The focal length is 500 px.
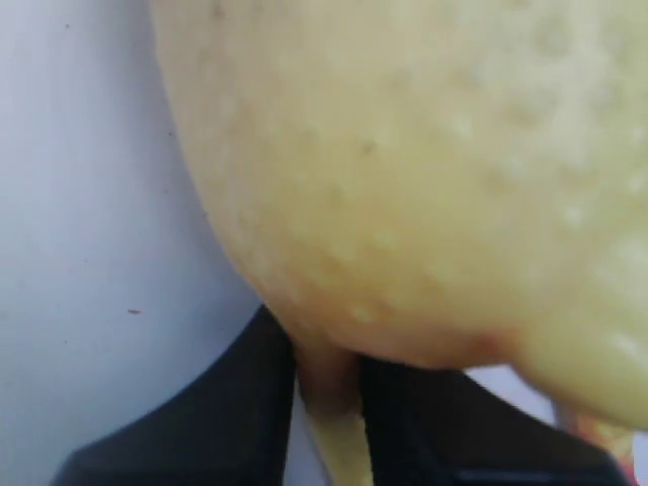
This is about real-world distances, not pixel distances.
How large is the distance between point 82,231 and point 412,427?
81 millimetres

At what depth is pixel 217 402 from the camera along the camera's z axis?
69 millimetres

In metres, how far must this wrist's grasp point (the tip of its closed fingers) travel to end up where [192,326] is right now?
0.033

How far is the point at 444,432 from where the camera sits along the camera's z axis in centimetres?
6.2

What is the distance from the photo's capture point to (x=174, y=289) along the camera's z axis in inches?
4.42

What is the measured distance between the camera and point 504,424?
6.5 centimetres

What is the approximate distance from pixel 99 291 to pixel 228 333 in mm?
30

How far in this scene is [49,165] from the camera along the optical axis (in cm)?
10.6

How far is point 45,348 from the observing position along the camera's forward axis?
115mm

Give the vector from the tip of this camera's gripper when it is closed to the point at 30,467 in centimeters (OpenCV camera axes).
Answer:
(-7.3, 2.8, 0.3)

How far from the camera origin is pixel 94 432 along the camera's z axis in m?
0.120

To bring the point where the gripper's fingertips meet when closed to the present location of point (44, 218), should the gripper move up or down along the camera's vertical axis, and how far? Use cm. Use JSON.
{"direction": "up", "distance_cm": 3.2}

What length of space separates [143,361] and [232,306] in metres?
0.025

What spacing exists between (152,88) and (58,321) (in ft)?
0.186

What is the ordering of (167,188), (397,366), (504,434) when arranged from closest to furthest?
(504,434) < (397,366) < (167,188)

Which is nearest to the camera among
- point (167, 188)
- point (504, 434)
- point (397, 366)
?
point (504, 434)

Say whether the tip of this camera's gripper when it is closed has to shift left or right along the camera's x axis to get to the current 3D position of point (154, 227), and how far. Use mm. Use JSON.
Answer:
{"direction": "left", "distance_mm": 38}

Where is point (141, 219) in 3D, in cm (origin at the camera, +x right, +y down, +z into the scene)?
(-3.9, 0.0, 10.9)

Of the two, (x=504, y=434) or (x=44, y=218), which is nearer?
(x=504, y=434)

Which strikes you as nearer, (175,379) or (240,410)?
(240,410)

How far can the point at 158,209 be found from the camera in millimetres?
108

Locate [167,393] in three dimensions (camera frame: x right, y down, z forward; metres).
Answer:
(-0.036, 0.040, 0.118)

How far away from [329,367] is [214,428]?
0.029m

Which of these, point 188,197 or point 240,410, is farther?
point 188,197

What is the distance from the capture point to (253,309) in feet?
0.373

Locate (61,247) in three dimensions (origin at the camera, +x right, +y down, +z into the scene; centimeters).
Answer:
(-5.7, 0.6, 11.0)
